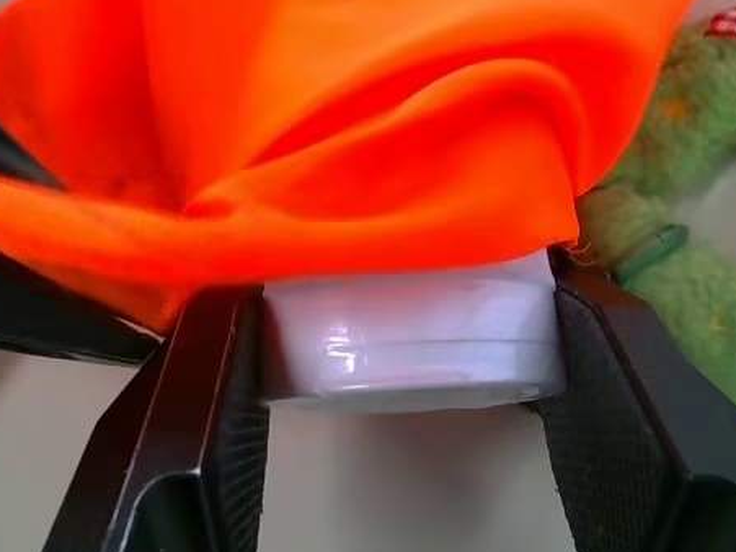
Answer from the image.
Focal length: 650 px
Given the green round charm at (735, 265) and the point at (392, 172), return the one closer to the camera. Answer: The point at (392, 172)
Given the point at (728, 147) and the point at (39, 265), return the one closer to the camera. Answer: The point at (39, 265)
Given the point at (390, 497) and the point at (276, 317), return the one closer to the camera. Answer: The point at (276, 317)
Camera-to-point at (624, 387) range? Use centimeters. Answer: Around 6.7 cm
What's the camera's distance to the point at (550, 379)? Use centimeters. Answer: Around 7.9 cm
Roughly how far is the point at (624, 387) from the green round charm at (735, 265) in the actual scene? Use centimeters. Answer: Around 6.0 cm
